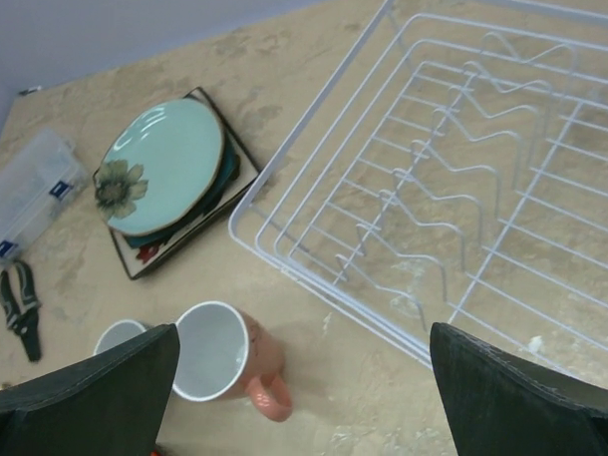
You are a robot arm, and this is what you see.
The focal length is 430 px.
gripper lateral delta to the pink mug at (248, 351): 0.04 m left.
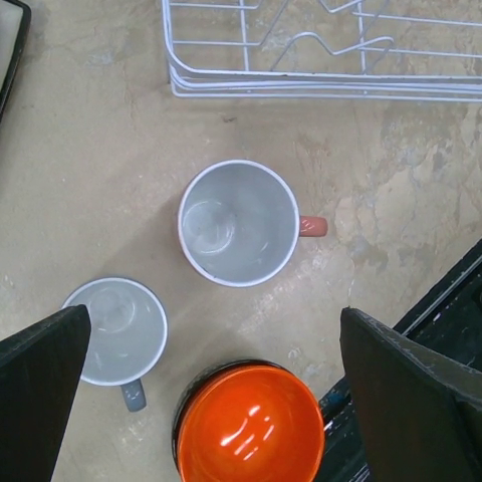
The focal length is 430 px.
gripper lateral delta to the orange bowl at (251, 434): 0.02 m right.
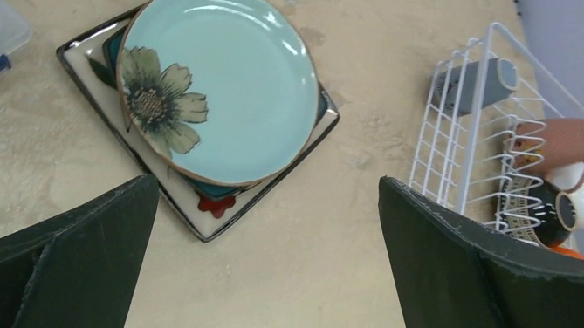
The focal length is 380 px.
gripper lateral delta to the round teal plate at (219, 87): 0.06 m left.
